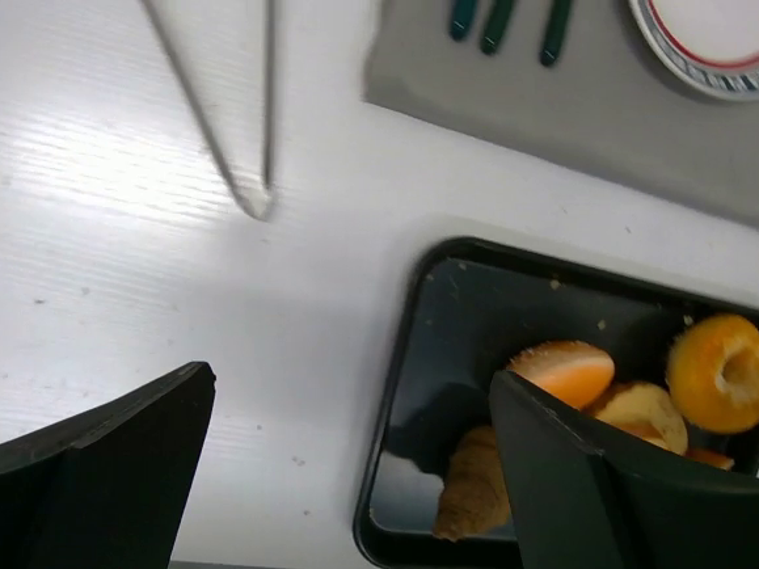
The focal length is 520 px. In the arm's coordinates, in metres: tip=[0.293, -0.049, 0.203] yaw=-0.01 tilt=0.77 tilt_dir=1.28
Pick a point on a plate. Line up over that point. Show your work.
Plate: pixel (726, 46)
Spot straight below the gripper: (285, 301)
Error right in the image ≈ 0.307 m
Error up in the image ≈ 0.177 m
Image right, in the arm's axes = (cos(yaw), sin(yaw)) = (cos(-0.01), sin(-0.01)) = (1.000, -0.010)
Image up, in the arm's axes = (-sin(yaw), cos(yaw)) = (0.010, 1.000)
Move = error right * image right + error up * image up = 0.307 * (1.000, -0.010) + 0.177 * (0.010, 1.000) = (0.309, 0.174) m
Target = tip + move = (0.293, -0.049) + (0.309, 0.174) = (0.602, 0.125) m
Length of the move = sqrt(0.309^2 + 0.174^2) = 0.355 m
Lined up before moving (within 0.02 m)? 0.355 >= 0.02, so no
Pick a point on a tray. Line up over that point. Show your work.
Tray: pixel (484, 300)
Spot straight below the gripper: (285, 301)
Error right in the image ≈ 0.139 m
Error up in the image ≈ -0.002 m
Image right, in the arm's axes = (cos(yaw), sin(yaw)) = (cos(-0.01), sin(-0.01)) = (1.000, -0.010)
Image up, in the arm's axes = (-sin(yaw), cos(yaw)) = (0.010, 1.000)
Move = error right * image right + error up * image up = 0.139 * (1.000, -0.010) + (-0.002) * (0.010, 1.000) = (0.139, -0.003) m
Target = tip + move = (0.293, -0.049) + (0.139, -0.003) = (0.432, -0.052) m
Length of the move = sqrt(0.139^2 + (-0.003)^2) = 0.139 m
Lined up before moving (within 0.02 m)? 0.139 >= 0.02, so no
